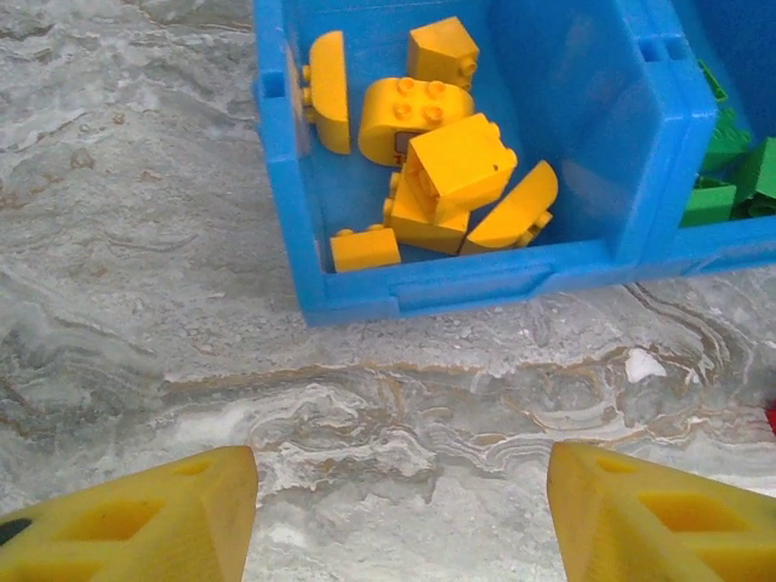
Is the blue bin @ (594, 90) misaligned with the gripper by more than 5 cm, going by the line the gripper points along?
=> Yes.
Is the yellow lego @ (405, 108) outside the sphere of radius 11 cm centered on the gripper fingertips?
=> Yes.
